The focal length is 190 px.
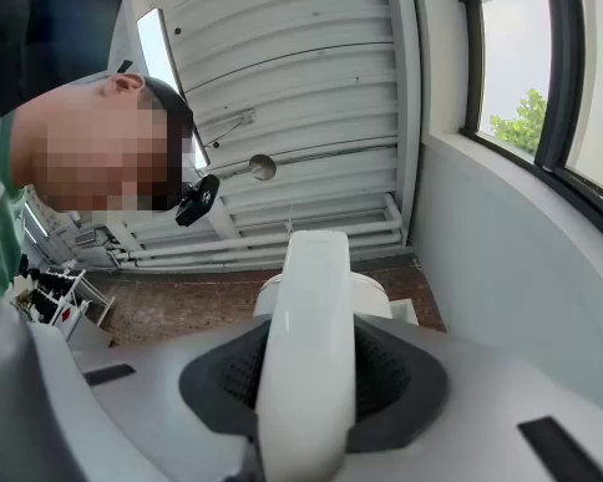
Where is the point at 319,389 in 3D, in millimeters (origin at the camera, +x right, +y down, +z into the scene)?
(7, 69, 76)

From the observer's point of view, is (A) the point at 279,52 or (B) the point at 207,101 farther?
(B) the point at 207,101

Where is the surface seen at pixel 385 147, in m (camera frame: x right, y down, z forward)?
(0.732, -0.813, 1.426)

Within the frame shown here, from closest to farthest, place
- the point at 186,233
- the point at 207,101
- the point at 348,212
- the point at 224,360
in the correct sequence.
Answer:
the point at 224,360 → the point at 207,101 → the point at 348,212 → the point at 186,233

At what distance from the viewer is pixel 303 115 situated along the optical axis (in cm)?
132.6

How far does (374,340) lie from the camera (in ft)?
0.273

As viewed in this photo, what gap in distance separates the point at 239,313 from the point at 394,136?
2151mm

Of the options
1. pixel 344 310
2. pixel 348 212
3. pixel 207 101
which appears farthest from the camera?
pixel 348 212

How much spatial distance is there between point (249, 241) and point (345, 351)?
1.760 m

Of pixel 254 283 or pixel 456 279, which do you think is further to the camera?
pixel 254 283

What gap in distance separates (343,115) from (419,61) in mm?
696

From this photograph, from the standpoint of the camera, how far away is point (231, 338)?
0.076m

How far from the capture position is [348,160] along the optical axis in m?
1.543

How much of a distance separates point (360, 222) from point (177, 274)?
2.469m

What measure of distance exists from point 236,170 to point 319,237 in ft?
6.034

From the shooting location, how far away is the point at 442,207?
1.089m

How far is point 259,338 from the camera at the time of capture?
0.093 meters

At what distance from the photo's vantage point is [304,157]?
5.145ft

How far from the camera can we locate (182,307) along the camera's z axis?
6.345 feet

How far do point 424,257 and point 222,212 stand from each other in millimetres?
2087

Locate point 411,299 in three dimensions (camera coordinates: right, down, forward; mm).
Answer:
(936, 521, 1442)

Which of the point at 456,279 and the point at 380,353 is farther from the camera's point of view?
the point at 456,279

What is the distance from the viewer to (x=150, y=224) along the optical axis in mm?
2242
